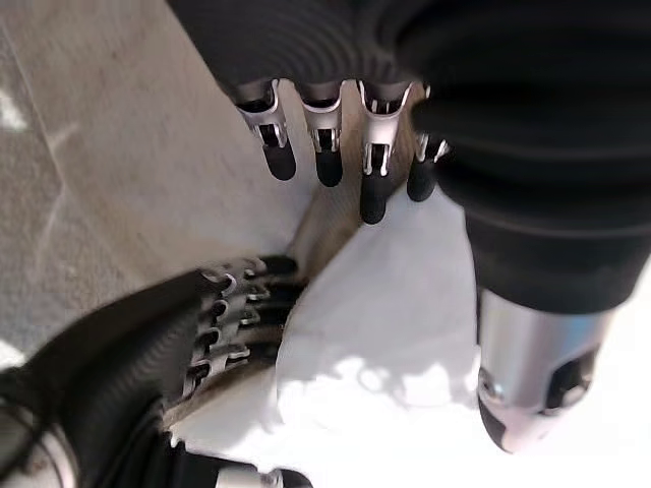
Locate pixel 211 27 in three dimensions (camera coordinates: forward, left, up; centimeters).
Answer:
(6.4, 2.4, 4.7)

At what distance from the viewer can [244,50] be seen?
0.217 feet

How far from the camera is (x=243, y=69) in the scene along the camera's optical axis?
0.239ft

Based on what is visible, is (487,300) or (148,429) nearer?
(487,300)

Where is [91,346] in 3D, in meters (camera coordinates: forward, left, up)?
(0.088, 0.067, -0.023)

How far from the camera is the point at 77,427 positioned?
0.258 feet

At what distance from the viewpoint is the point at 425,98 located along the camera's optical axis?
0.201ft

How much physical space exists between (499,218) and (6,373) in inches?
4.61

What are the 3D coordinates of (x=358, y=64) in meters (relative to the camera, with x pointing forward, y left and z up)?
(0.062, -0.005, 0.039)

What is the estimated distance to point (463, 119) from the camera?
52 millimetres

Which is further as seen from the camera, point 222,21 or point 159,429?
point 159,429

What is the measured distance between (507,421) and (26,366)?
0.402 feet

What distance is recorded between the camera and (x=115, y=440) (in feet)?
0.28

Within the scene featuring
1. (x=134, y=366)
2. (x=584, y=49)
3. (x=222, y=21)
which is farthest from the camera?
(x=134, y=366)

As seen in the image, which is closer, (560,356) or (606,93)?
(606,93)

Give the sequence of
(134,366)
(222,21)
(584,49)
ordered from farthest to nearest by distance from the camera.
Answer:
(134,366) > (222,21) > (584,49)

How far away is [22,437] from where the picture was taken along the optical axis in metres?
0.07

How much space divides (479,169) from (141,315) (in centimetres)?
10.1

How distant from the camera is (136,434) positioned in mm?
93

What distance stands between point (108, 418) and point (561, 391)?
0.11 m

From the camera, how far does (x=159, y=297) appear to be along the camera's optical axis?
0.11 metres
